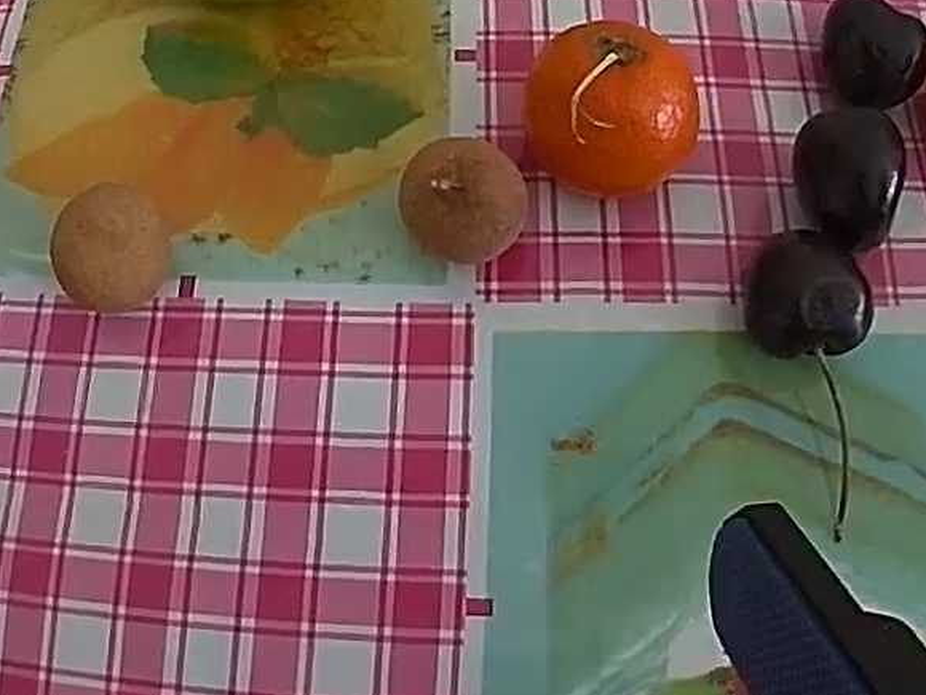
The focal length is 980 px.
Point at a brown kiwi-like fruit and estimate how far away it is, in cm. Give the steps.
Position in the image: (462, 195)
Opposite edges: (398, 201), (526, 201)
Apparent span = 526 − 398 = 128 px
Real span ≈ 2.5 cm
Depth = focal length × real span / apparent span = 980 × 2.5 / 128 = 19.1 cm
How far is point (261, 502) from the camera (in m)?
0.19
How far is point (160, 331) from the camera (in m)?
0.21
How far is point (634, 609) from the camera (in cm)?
17.1
